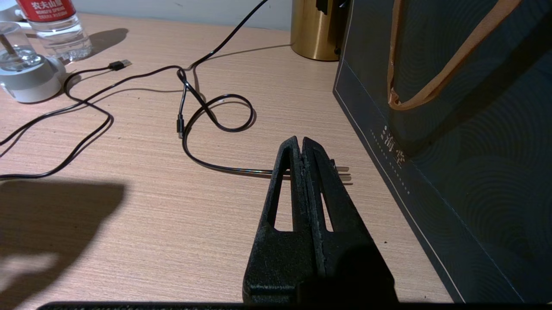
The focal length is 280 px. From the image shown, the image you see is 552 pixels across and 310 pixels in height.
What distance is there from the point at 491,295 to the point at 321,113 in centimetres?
25.9

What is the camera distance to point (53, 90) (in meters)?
0.385

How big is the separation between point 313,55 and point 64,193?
403mm

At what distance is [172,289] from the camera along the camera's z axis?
0.706 ft

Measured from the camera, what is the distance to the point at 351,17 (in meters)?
0.327

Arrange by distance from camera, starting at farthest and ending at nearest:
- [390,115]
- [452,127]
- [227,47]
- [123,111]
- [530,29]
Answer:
[227,47], [123,111], [390,115], [452,127], [530,29]

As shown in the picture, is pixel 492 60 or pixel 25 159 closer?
pixel 492 60

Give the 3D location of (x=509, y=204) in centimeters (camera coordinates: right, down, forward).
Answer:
(13.7, 2.8, 16.2)

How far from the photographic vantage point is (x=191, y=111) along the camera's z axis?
0.375 metres

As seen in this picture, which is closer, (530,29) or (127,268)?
(530,29)

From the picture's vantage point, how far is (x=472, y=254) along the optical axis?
0.194 meters

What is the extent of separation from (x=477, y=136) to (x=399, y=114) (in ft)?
0.282

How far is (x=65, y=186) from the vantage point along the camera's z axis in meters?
0.282

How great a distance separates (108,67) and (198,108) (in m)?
0.187

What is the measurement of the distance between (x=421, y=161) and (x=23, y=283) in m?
0.336

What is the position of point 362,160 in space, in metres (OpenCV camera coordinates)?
(0.099, 0.005, 0.321)

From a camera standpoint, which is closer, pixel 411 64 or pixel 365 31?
pixel 411 64

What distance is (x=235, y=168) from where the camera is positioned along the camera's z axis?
0.303 metres

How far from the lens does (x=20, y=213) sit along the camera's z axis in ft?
0.849

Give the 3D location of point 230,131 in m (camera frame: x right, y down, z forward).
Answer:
(-0.058, -0.031, 0.348)

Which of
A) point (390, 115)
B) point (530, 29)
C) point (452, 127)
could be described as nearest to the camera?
point (530, 29)

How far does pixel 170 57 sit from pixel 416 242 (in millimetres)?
456

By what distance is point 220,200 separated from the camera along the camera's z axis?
276mm
